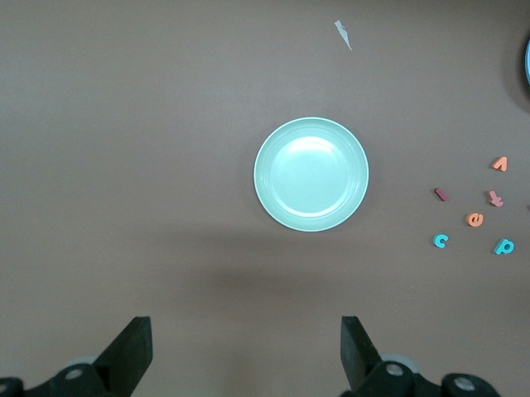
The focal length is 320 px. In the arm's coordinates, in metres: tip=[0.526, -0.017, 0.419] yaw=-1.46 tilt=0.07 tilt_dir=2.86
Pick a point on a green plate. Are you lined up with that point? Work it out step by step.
Green plate: at (311, 163)
Spot straight below the gripper: (268, 201)
Gap right in the image ≈ 0.079 m
Gap up in the image ≈ 0.066 m
Image right, in the arm's axes = (cos(yaw), sin(yaw)) = (cos(-1.46), sin(-1.46)) = (0.111, -0.994)
Image up, in the arm's axes = (-sin(yaw), cos(yaw)) = (0.994, 0.111)
Move = gap right * image right + gap up * image up = 0.079 * (0.111, -0.994) + 0.066 * (0.994, 0.111) = (0.074, -0.071) m
Target = tip + move = (0.526, -0.017) + (0.074, -0.071) = (0.600, -0.088) m
Distance to move = sqrt(0.074^2 + (-0.071)^2) = 0.103 m
Lined up (within 0.02 m)? 0.103 >= 0.02, so no
